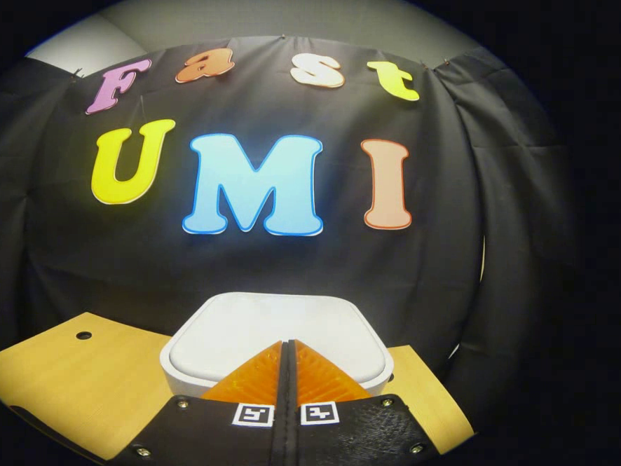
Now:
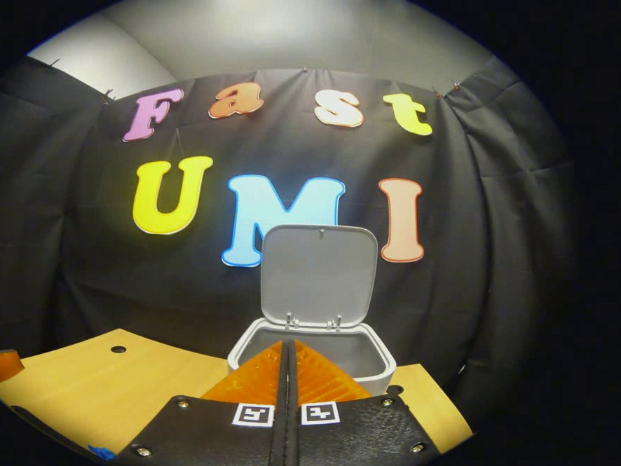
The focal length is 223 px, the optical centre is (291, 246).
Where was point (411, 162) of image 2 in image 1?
[397, 125]
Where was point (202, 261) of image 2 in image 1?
[163, 232]
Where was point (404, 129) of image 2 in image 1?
[388, 93]
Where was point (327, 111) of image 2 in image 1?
[305, 72]
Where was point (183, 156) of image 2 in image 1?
[145, 121]
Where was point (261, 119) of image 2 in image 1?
[232, 81]
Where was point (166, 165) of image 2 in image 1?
[126, 132]
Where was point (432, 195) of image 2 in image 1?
[419, 161]
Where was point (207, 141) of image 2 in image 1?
[172, 104]
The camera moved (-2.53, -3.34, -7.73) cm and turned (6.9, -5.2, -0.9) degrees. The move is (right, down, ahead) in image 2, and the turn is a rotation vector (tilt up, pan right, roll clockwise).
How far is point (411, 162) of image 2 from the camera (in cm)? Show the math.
Same point in image 1: (397, 125)
Lens distortion: too large to triangulate
Depth: about 63.6 cm
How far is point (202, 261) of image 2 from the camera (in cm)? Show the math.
Same point in image 1: (163, 232)
Lens distortion: too large to triangulate
Depth: about 62.3 cm
